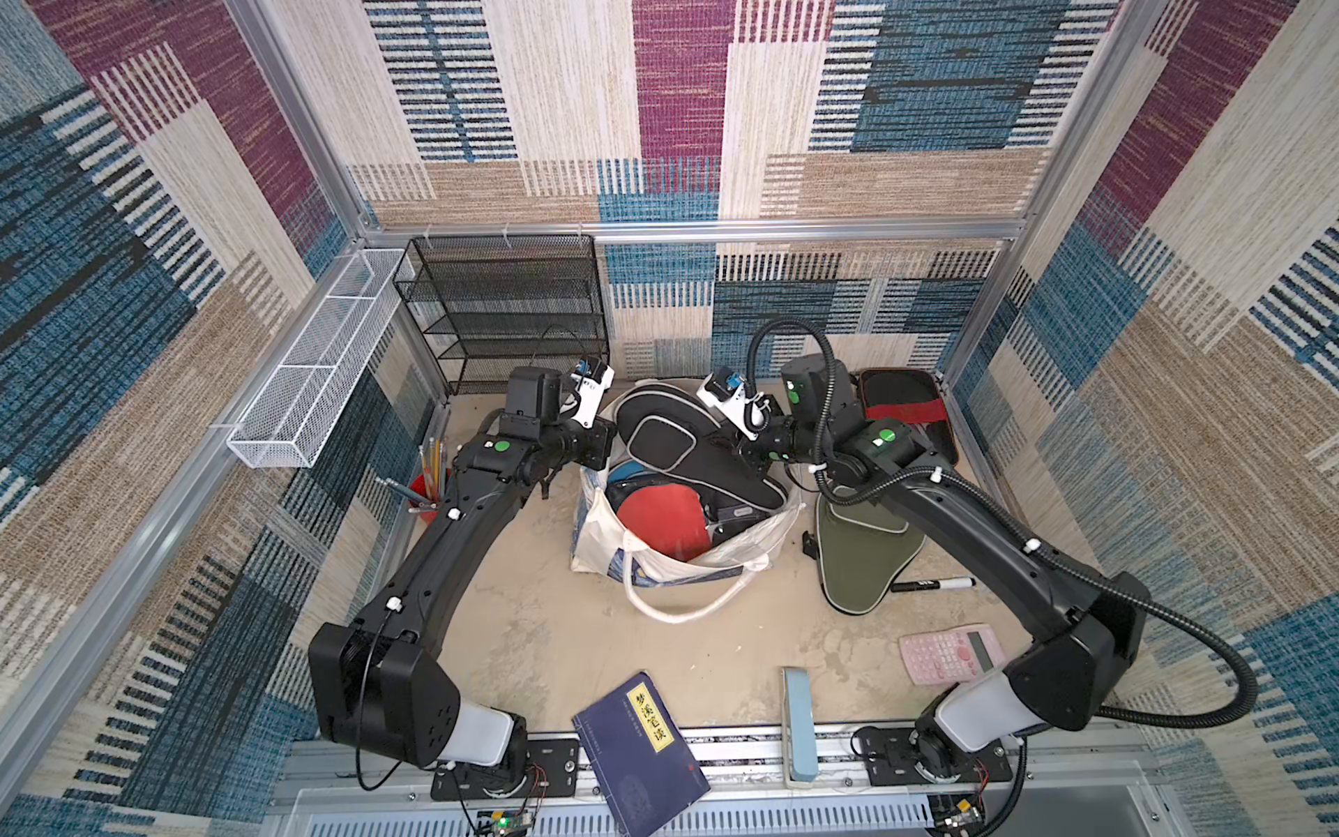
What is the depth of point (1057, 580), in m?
0.440
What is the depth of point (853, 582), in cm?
90.6
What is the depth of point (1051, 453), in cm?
94.2
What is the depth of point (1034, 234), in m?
0.957
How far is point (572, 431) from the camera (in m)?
0.689
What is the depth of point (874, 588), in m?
0.900
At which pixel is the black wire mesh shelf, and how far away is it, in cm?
(526, 305), 111.7 cm
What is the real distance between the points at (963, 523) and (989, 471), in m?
0.759
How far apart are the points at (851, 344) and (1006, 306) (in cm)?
30.3
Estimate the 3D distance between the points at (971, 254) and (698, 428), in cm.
71.6
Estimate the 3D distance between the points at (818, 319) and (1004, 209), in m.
0.380
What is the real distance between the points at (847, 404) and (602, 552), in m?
0.419
